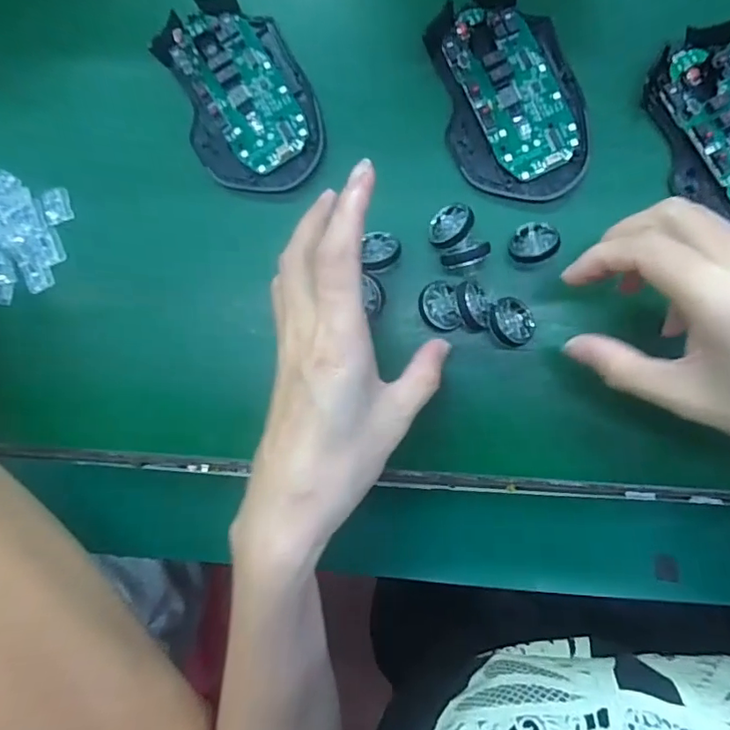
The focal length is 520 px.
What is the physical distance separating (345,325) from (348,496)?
0.071 meters

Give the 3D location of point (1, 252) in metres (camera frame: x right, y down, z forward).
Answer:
(-0.213, -0.067, 0.321)

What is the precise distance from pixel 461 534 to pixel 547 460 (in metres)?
0.064

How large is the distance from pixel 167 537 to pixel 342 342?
0.259m

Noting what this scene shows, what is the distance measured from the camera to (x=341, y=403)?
0.214m

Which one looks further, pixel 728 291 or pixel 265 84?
pixel 265 84

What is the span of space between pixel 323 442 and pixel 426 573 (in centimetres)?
12.2

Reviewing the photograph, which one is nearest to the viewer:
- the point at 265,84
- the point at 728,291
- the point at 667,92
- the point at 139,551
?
the point at 728,291

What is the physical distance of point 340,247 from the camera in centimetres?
21.6

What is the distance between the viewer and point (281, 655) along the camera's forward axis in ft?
0.769

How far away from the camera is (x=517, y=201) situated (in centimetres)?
27.9

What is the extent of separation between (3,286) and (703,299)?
14.35 inches

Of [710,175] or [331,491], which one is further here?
[710,175]

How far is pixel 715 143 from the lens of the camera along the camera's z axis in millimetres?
252

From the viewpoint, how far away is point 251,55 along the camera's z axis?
294 mm

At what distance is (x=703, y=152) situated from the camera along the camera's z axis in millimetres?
255

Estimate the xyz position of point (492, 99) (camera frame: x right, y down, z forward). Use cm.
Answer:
(6.9, -14.3, 27.2)

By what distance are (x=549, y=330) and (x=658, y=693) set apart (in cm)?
16.5

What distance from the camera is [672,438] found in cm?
27.5

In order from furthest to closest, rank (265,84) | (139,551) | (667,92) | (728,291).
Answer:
(139,551) > (265,84) > (667,92) > (728,291)

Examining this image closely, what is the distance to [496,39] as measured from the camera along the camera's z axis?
0.883ft

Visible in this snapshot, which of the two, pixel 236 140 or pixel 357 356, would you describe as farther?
pixel 236 140

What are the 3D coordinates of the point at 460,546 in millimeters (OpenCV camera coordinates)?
(54, 102, 293)
